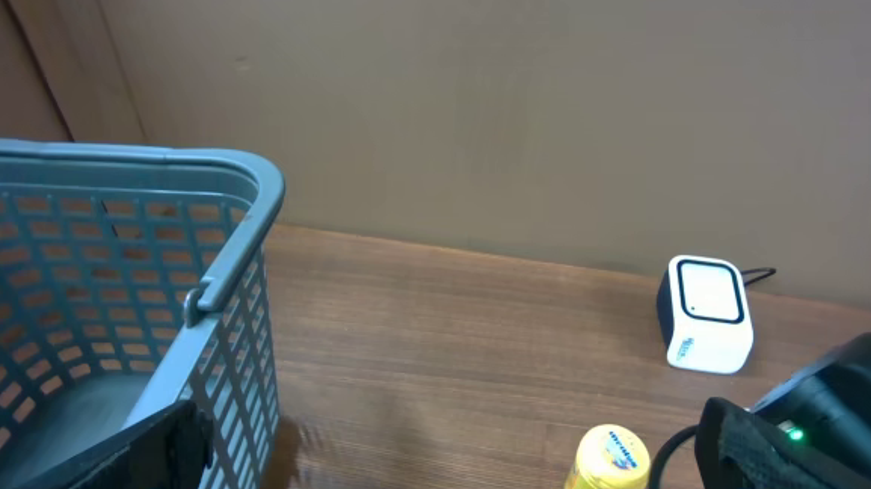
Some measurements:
depth at the yellow container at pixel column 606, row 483 - 382 millimetres
the yellow container left-right relation to gripper - Right
wrist image vertical delta from the gripper axis to the yellow container - 258 millimetres down
